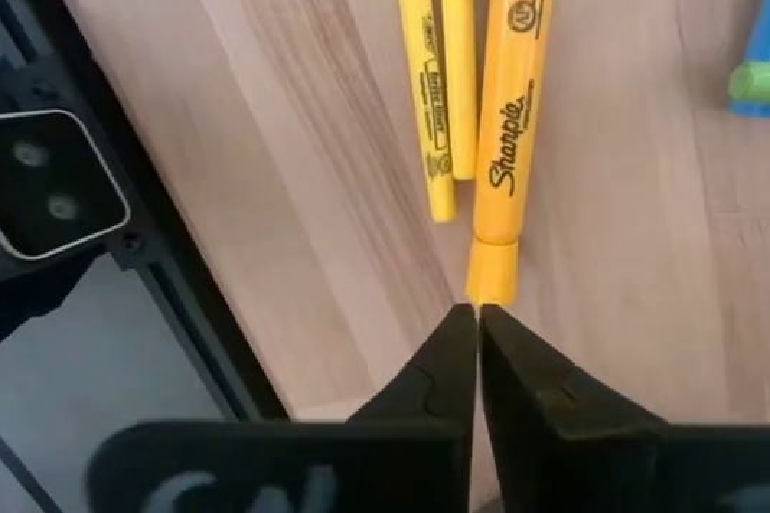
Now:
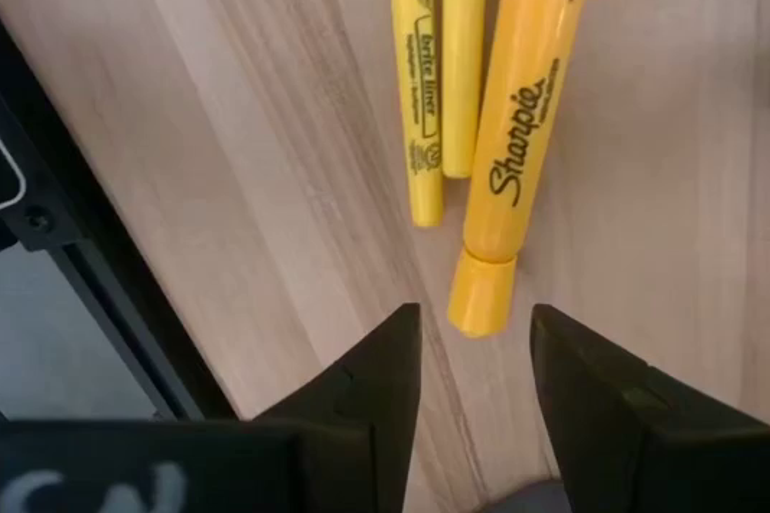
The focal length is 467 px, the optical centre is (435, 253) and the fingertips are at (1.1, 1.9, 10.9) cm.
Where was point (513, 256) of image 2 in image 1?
[515, 238]
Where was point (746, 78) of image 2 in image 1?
[681, 86]
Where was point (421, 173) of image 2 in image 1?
[437, 178]
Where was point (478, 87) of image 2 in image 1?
[475, 107]
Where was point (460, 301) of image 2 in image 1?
[475, 281]
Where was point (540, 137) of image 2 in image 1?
[525, 140]
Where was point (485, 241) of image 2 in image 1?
[490, 228]
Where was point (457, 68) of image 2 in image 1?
[458, 92]
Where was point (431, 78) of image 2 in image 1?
[440, 104]
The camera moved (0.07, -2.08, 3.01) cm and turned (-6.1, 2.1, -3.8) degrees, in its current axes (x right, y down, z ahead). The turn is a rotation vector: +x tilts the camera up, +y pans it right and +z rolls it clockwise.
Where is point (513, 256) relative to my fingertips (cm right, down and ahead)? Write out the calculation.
Match in image 1: (515, 238)
Lens distortion: small
Without the rotation = (515, 238) rotated by (6.1, -2.1, 3.8) degrees = (501, 193)
Disparity in y = 193 - 256 = -63 px
Pixels from centre = 193 - 253 = -60 px
Depth = (focal length · move down - pixels from centre · move ahead) / disparity = (467 · (-2.08) - (-60) · 3.01) / (-63) = (-971.36 - (-180.6)) / (-63) = -790.76 / (-63) = 12.6 cm
Right of the camera = (x - centre x) · depth / focal length = (513 - 435) · 12.6 / 467 = 2.1 cm
Down from the camera = (y - centre y) · depth / focal length = (256 - 253) · 12.6 / 467 = 0.1 cm
From the fingertips = (right, down, depth) - fingertips = (2.1, 0.1, 12.6) - (1.1, 1.9, 10.9) = (1.0, -1.8, 1.7) cm
Would the fingertips close on that exact spot? no
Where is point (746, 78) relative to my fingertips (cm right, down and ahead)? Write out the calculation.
Match in image 1: (681, 86)
Lens distortion: small
Without the rotation = (681, 86) rotated by (6.1, -2.1, 3.8) degrees = (682, 48)
Disparity in x = 682 - 746 = -64 px
Pixels from centre = 682 - 435 = 247 px
Depth = (focal length · move right - pixels from centre · move ahead) / disparity = (467 · 0.07 - 247 · 3.01) / (-64) = (32.69 - 743.47) / (-64) = -710.78 / (-64) = 11.1 cm
Right of the camera = (x - centre x) · depth / focal length = (746 - 435) · 11.1 / 467 = 7.4 cm
Down from the camera = (y - centre y) · depth / focal length = (78 - 253) · 11.1 / 467 = -4.2 cm
From the fingertips = (right, down, depth) - fingertips = (7.4, -4.2, 11.1) - (1.1, 1.9, 10.9) = (6.3, -6.1, 0.2) cm
Would the fingertips close on that exact spot? no
